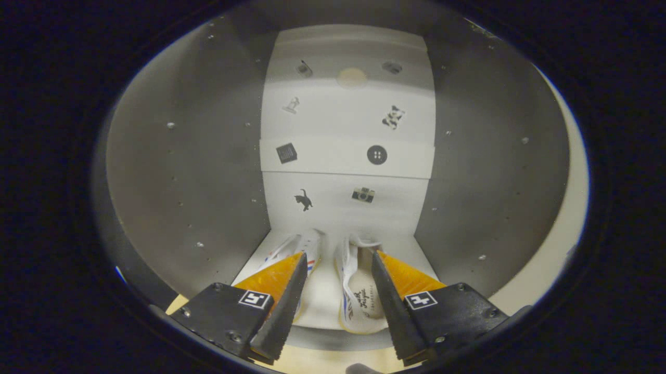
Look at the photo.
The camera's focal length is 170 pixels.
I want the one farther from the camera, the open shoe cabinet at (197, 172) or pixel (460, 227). pixel (460, 227)
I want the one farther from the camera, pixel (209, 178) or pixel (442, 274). pixel (442, 274)
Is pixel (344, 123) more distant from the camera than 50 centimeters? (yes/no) no
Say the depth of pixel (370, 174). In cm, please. about 30.0 centimeters
